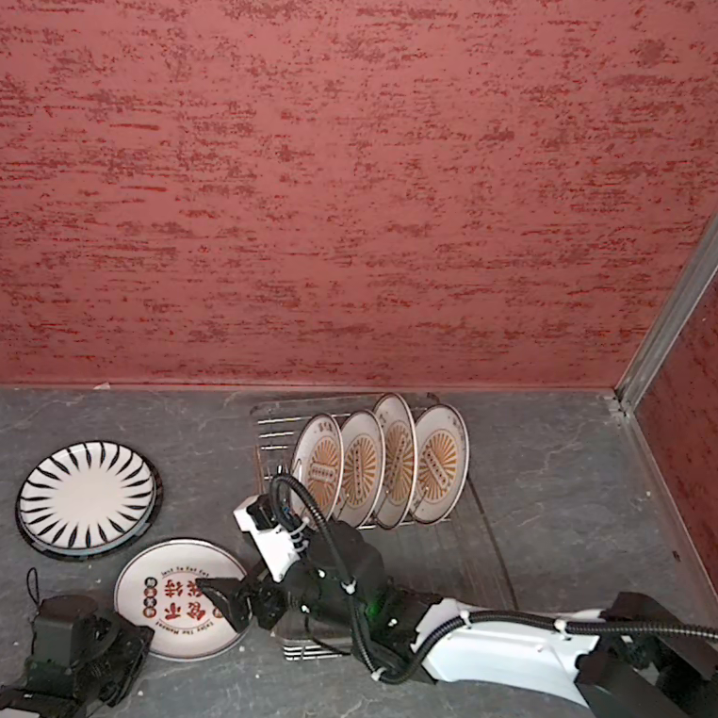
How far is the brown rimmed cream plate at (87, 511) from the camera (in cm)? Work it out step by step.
Opposite edges: (12, 511), (162, 511)
Actual span ≈ 22.7 cm
Span in the image = 162 − 12 = 150 px
Focal length ≈ 680 px
Depth = focal length × actual span / span in the image = 680 × 22.7 / 150 = 102.9 cm
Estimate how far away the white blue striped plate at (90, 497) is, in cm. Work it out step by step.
Opposite edges: (40, 546), (139, 448)
Actual span ≈ 21.5 cm
Span in the image = √((139 − 40)² + (546 − 448)²) = 139 px
Depth = focal length × actual span / span in the image = 680 × 21.5 / 139 = 105.2 cm
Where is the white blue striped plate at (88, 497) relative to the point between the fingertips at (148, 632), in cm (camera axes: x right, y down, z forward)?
-12.3, -17.0, 15.3
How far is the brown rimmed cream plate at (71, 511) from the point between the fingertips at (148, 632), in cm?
24.6
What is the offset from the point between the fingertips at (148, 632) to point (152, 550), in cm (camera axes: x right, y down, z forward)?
-1.0, -9.8, 8.4
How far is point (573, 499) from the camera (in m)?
1.108
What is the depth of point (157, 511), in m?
1.061
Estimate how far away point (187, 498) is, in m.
1.092
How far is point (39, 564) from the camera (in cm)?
100.8
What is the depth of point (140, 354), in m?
1.226
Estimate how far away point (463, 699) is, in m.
0.888
